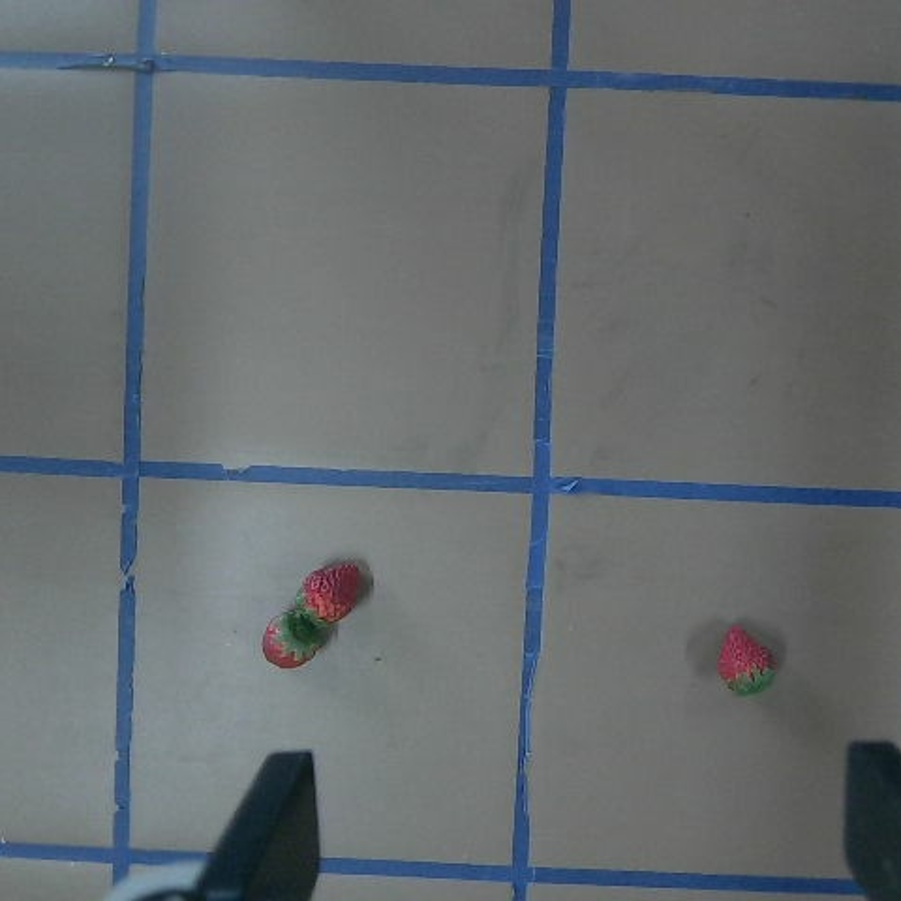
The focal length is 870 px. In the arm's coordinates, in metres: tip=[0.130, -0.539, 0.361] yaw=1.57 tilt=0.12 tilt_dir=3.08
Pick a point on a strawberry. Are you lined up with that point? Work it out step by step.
Strawberry: at (746, 665)
Going straight down, the gripper lands at: (533, 561)
Gap right in the picture ≈ 0.119 m
Gap up in the picture ≈ -0.059 m
Picture right, in the arm's axes = (cos(yaw), sin(yaw)) = (cos(1.57), sin(1.57)) = (0.001, 1.000)
Picture up, in the arm's axes = (-sin(yaw), cos(yaw)) = (-1.000, 0.001)
Move = gap right × picture right + gap up × picture up = 0.119 × (0.001, 1.000) + (-0.059) × (-1.000, 0.001) = (0.059, 0.119) m
Goal = tip + move = (0.130, -0.539) + (0.059, 0.119) = (0.189, -0.420) m
Distance to move = √(0.059² + 0.119²) = 0.133 m
Lined up (within 0.02 m)? 0.133 ≥ 0.02, so no
